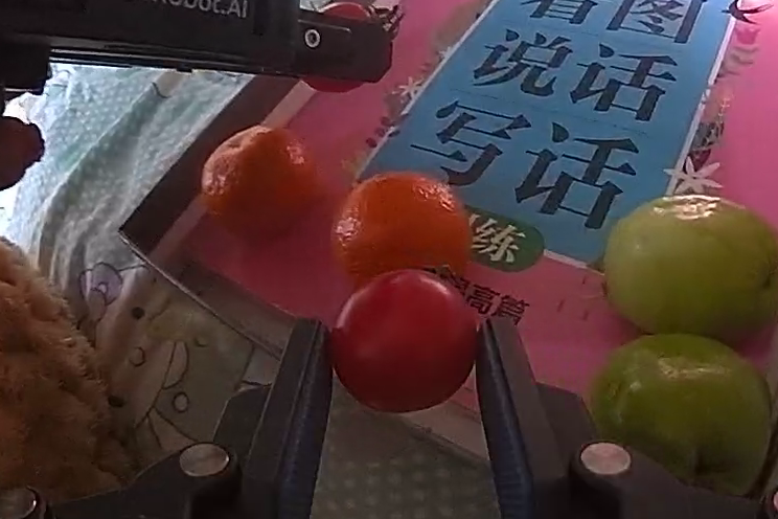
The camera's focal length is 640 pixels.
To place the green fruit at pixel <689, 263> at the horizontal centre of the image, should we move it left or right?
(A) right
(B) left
(B)

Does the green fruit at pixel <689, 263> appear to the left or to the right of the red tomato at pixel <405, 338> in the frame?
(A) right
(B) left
(A)

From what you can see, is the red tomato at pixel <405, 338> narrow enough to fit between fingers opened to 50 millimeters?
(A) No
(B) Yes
(B)

